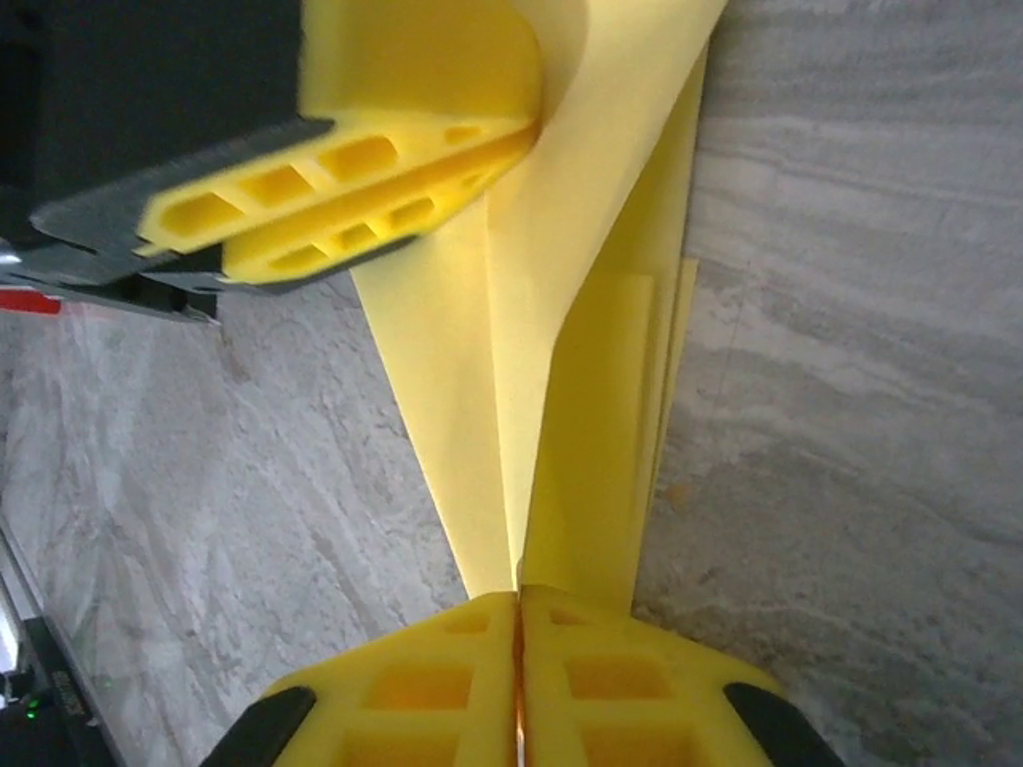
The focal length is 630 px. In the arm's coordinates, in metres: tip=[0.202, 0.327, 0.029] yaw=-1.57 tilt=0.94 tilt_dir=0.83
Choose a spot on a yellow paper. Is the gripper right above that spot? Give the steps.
Yellow paper: pixel (467, 310)
Where the gripper would land: (574, 606)
Error right in the image ≈ -0.021 m
Error up in the image ≈ 0.054 m
Image right, in the arm's axes = (cos(yaw), sin(yaw)) = (cos(-1.57), sin(-1.57)) = (0.001, -1.000)
Image up, in the arm's axes = (-sin(yaw), cos(yaw)) = (1.000, 0.001)
Move = error right × image right + error up × image up = -0.021 × (0.001, -1.000) + 0.054 × (1.000, 0.001) = (0.054, 0.021) m
Goal = tip + move = (0.202, 0.327) + (0.054, 0.021) = (0.256, 0.348) m
Distance to move = √(0.054² + 0.021²) = 0.058 m
Lined up (within 0.02 m)? 0.058 ≥ 0.02, so no
